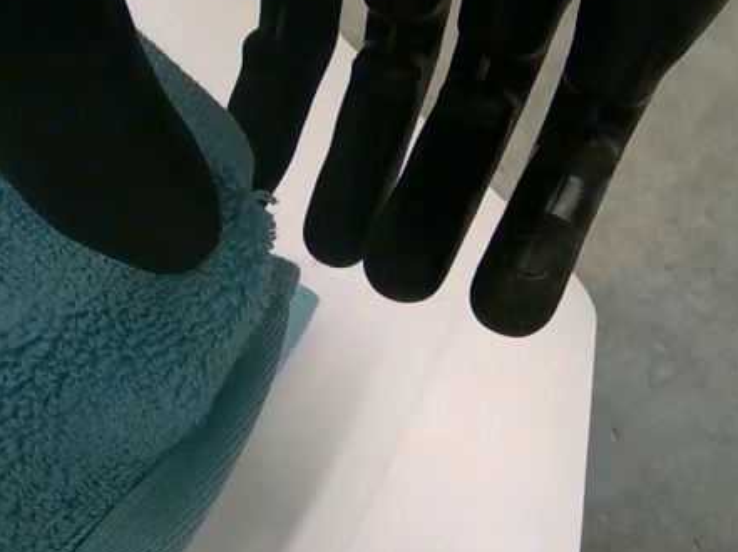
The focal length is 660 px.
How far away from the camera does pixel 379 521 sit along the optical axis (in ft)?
0.91

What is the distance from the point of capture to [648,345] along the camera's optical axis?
682 millimetres

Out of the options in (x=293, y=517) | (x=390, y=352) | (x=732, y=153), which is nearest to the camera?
(x=293, y=517)

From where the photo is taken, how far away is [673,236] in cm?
63.3

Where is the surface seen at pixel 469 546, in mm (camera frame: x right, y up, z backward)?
(47, -128, -309)

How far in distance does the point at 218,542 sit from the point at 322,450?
0.07 meters

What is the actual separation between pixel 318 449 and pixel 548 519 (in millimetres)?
168

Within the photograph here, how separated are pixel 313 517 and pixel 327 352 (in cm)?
8.9

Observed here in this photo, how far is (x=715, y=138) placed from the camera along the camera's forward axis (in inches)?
23.23

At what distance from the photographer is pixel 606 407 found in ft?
2.38

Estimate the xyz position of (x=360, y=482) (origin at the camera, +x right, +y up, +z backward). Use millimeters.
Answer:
(-4, -89, -281)

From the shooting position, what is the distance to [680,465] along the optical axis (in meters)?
0.72

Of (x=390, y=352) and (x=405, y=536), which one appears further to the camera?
(x=390, y=352)

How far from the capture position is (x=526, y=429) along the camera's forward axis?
1.352ft

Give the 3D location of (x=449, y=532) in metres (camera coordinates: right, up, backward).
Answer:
(0.037, -0.120, -0.304)

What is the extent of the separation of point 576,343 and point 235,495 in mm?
395

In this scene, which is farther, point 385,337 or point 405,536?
point 385,337

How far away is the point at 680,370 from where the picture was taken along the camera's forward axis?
2.238 feet

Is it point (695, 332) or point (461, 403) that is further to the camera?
point (695, 332)

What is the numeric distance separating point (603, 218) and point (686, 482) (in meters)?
0.32

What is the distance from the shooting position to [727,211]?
0.61 m

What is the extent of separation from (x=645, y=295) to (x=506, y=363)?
281 mm

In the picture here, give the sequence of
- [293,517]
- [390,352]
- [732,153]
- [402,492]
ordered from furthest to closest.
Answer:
[732,153] > [390,352] > [402,492] > [293,517]
